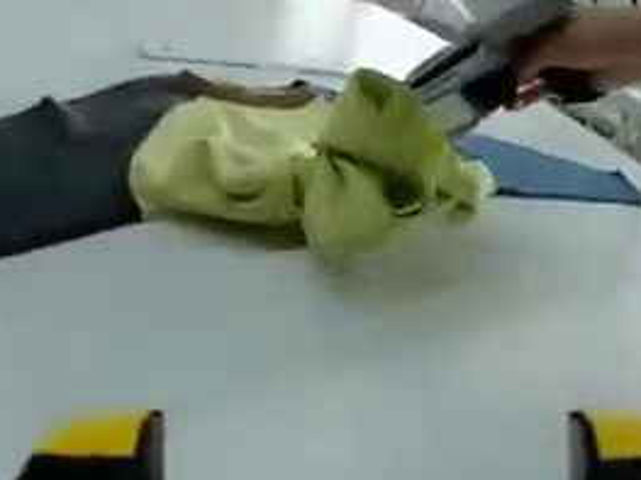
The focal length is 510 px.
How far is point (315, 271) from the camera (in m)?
0.28
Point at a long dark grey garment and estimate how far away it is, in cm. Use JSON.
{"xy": [32, 179], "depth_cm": 24.9}
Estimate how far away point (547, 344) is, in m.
0.29
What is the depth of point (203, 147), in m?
0.28
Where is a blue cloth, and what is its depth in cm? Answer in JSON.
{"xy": [525, 171], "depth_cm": 53.1}
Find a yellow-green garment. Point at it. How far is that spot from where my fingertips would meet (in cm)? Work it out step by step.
Where the fingertips would meet: pixel (353, 401), depth ≈ 12.4 cm
Yellow-green garment: pixel (339, 171), depth ≈ 27.1 cm
Forward = object depth - fingertip depth = 27.1 - 12.4 = 14.7 cm
Right of the fingertips ≈ -1.0 cm
Down from the fingertips ≈ -6.7 cm
Straight-line distance = sqrt(forward^2 + right^2 + down^2) = sqrt(14.7^2 + (-1.0)^2 + (-6.7)^2) = 16.2 cm
